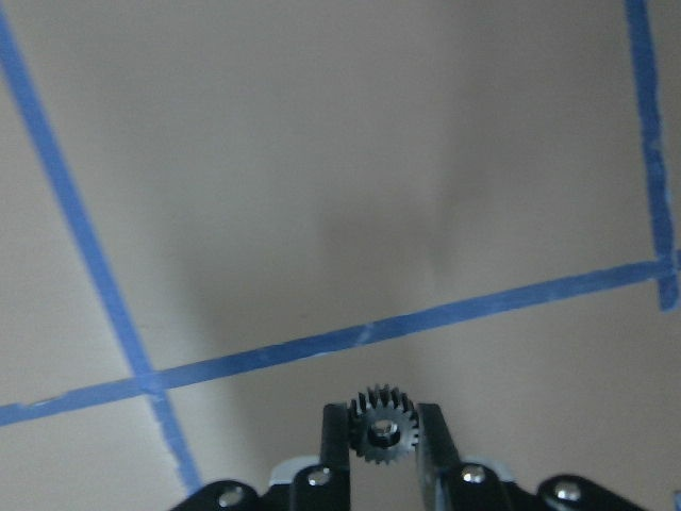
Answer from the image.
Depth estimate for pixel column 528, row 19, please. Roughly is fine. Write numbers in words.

Nineteen centimetres

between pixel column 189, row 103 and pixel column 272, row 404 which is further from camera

Pixel column 272, row 404

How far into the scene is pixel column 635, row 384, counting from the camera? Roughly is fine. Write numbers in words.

Twenty-three centimetres

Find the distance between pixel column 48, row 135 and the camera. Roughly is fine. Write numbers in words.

Twenty centimetres

